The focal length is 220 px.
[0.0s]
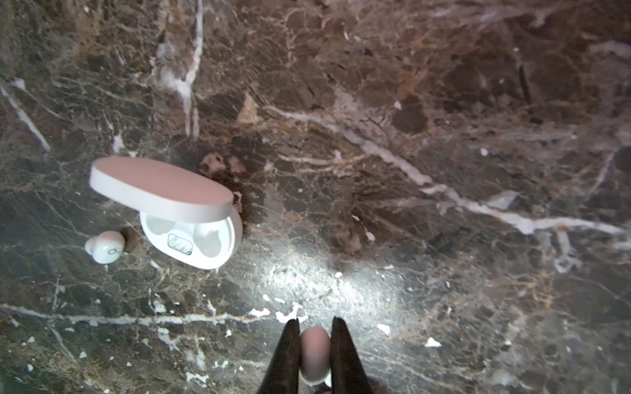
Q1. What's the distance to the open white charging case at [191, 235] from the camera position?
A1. 0.122 metres

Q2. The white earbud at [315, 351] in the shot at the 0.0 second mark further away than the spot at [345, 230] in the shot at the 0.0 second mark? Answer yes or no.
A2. no

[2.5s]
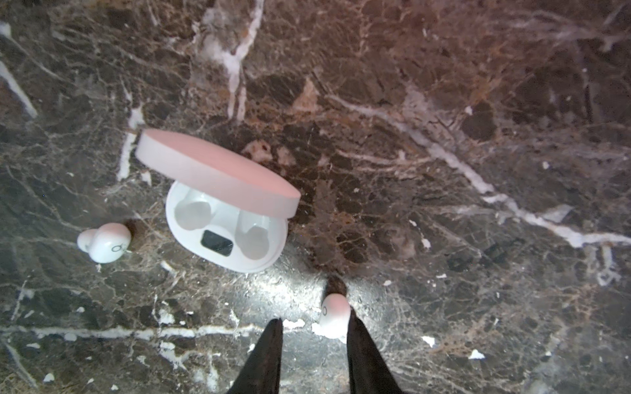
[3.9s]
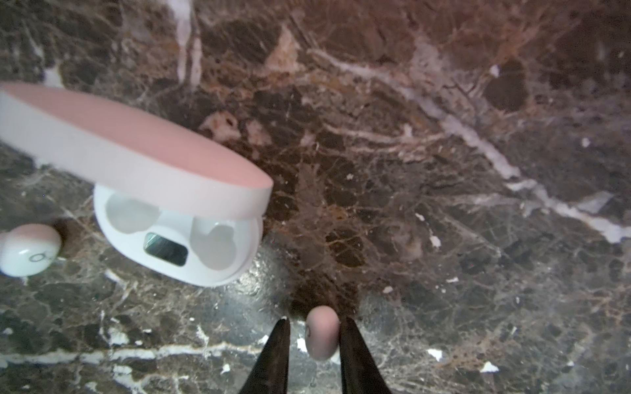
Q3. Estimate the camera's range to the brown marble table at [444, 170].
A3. 0.090 metres

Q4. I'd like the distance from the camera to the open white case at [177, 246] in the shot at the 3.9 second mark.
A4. 0.079 metres

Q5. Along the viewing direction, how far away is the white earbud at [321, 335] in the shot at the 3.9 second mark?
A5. 0.090 metres

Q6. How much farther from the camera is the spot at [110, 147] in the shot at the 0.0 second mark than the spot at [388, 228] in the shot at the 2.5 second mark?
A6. 0.025 metres

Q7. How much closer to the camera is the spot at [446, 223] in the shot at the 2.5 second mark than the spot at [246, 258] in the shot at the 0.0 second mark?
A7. 0.024 metres

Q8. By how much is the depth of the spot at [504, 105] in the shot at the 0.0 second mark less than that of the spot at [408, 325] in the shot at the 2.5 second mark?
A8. 0.024 metres

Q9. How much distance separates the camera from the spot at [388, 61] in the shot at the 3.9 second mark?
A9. 0.083 metres

